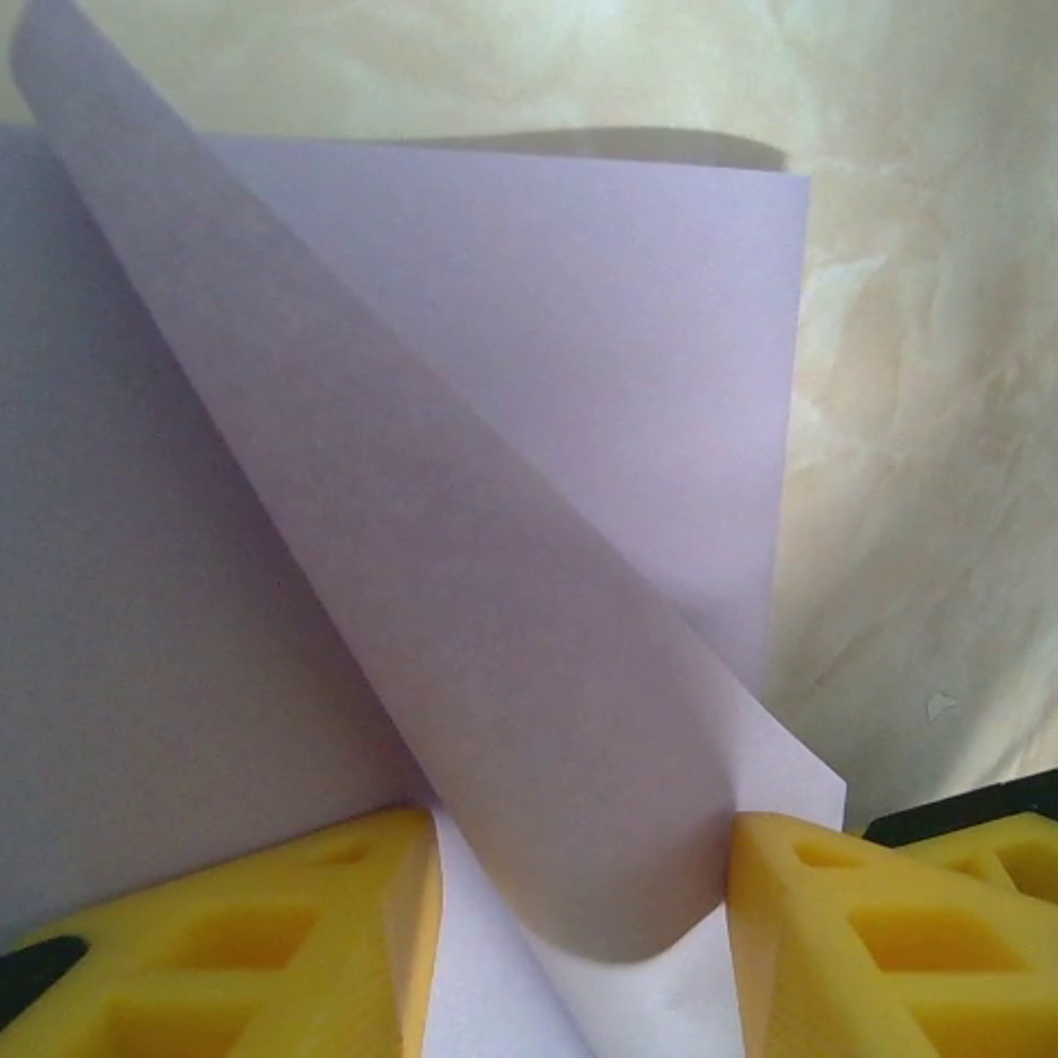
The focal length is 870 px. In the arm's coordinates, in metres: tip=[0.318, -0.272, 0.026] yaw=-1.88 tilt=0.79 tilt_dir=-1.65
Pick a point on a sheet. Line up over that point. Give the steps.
Sheet: pixel (547, 331)
Spot straight below the gripper: (581, 852)
Gap right in the image ≈ 0.006 m (measured parallel to the ground, though from here the point appears left of the landing spot)
Gap up in the image ≈ 0.054 m
Image right, in the arm's axes = (cos(yaw), sin(yaw)) = (cos(-1.88), sin(-1.88)) = (-0.304, -0.953)
Image up, in the arm's axes = (-sin(yaw), cos(yaw)) = (0.953, -0.304)
Move = gap right · image right + gap up · image up = 0.006 · (-0.304, -0.953) + 0.054 · (0.953, -0.304) = (0.050, -0.022) m
Goal = tip + move = (0.318, -0.272) + (0.050, -0.022) = (0.368, -0.294) m
Distance to move = √(0.050² + (-0.022)²) = 0.055 m
Lined up already (within 0.02 m)? 0.055 ≥ 0.02, so no
